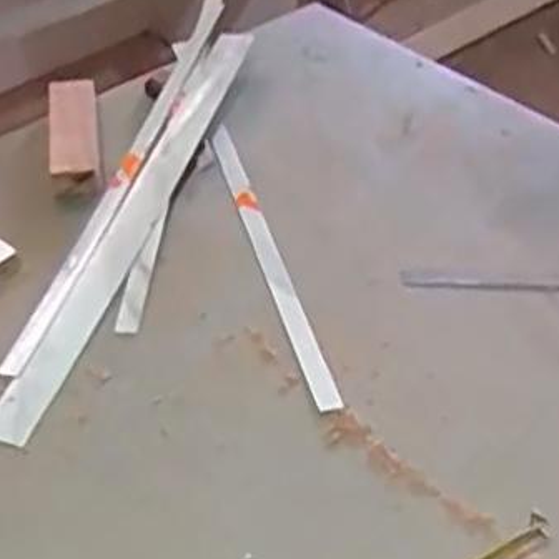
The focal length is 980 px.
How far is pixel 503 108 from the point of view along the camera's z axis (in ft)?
3.85

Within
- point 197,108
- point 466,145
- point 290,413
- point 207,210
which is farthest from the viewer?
point 197,108

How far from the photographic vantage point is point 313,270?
94.7 centimetres

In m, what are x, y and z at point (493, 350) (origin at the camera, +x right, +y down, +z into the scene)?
(0.181, 0.062, 0.857)

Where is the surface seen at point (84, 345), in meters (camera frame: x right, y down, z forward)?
(-0.172, 0.057, 0.855)

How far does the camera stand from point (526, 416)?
79.5 cm

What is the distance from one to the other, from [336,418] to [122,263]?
278 mm

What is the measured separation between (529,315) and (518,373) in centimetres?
7.5

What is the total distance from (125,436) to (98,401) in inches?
1.60

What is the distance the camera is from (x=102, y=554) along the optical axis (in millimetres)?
739

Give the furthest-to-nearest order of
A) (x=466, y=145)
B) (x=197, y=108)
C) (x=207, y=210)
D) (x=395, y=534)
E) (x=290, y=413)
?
(x=197, y=108)
(x=466, y=145)
(x=207, y=210)
(x=290, y=413)
(x=395, y=534)

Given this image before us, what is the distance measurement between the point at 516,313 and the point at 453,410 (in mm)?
134

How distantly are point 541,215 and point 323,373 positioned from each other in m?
0.32

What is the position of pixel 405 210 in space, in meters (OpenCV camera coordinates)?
(0.125, -0.067, 1.029)

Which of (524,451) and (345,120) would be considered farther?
(345,120)

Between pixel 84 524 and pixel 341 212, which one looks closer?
pixel 84 524

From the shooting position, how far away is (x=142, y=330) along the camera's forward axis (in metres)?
0.88

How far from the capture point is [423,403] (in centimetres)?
81.6

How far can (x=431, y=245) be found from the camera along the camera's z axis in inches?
38.44

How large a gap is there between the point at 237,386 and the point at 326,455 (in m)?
0.10

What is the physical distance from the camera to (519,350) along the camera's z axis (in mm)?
858

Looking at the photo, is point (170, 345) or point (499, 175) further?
point (499, 175)

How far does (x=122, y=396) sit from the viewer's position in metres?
0.81
